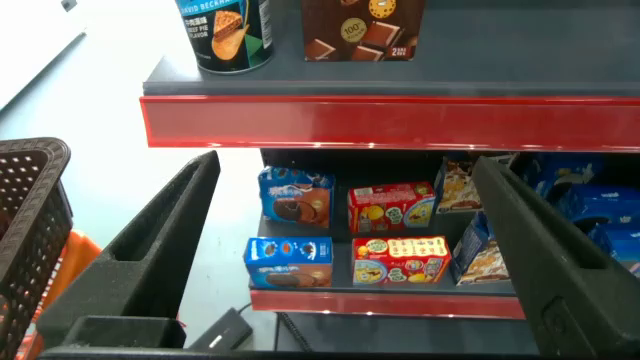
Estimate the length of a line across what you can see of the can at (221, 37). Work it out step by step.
True size ≈ 5.8 cm
Endpoints: (189, 37), (270, 37)
Apparent size = 270 − 189 = 81 px
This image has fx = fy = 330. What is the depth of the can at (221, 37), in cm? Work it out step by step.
Depth = focal length × true size ÷ apparent size = 330 × 5.8 ÷ 81 = 23.6 cm
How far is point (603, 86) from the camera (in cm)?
23.6
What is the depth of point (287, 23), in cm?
30.3
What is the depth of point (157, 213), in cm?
9.5
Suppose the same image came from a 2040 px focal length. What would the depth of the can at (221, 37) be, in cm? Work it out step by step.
Depth = focal length × true size ÷ apparent size = 2040 × 5.8 ÷ 81 = 146.1 cm
